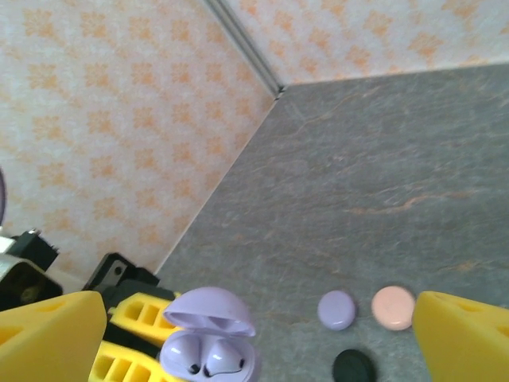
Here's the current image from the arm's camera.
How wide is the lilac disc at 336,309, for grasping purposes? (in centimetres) Something like 4.8 cm.
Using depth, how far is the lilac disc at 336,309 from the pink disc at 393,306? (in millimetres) That's roughly 69 mm.
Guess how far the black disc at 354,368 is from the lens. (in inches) About 13.6 in.
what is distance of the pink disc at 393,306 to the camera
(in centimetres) About 35.5 cm.
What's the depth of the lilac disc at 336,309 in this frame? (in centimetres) Estimated at 39.2 cm.
